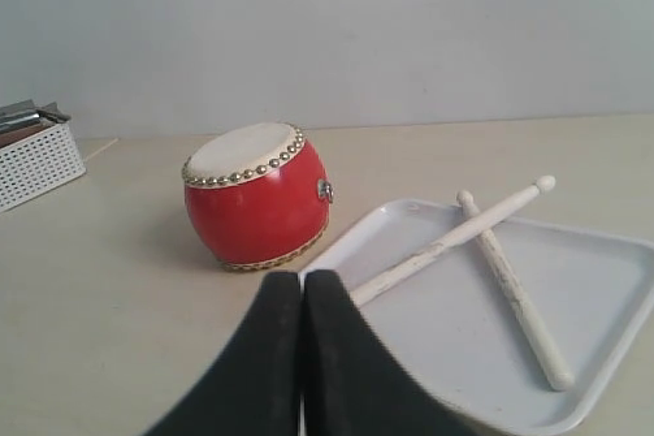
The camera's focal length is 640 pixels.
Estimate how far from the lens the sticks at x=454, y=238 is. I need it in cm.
approximately 52.2 centimeters
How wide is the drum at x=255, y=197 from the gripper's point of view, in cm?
approximately 13.9 centimeters
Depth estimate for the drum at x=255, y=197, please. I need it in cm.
approximately 57.8 centimeters
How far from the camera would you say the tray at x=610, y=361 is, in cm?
approximately 38.4 centimeters
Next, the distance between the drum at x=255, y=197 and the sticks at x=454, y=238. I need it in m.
approximately 0.177 meters
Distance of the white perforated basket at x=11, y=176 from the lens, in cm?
approximately 101.1 centimeters
